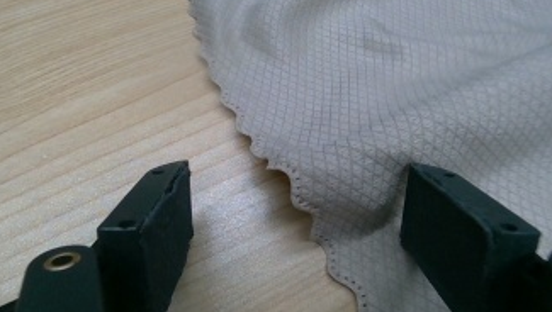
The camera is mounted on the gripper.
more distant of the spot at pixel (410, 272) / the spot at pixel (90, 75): the spot at pixel (90, 75)
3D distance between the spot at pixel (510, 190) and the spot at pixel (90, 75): 6 inches
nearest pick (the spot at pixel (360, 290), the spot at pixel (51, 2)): the spot at pixel (360, 290)
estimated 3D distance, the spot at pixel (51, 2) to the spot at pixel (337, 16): 5 inches
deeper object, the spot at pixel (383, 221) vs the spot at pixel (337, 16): the spot at pixel (337, 16)
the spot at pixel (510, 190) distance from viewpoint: 4 inches
